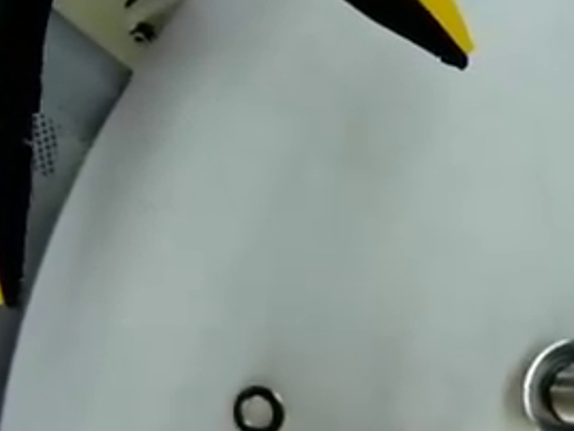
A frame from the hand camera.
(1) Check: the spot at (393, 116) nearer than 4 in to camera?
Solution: no
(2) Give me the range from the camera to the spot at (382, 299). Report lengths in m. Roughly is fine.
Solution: 0.16 m
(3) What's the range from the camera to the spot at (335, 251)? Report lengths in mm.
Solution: 166 mm
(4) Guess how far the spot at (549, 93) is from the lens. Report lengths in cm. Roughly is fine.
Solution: 17 cm
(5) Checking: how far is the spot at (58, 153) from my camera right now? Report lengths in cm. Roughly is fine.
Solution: 22 cm
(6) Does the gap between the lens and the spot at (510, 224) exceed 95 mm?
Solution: yes
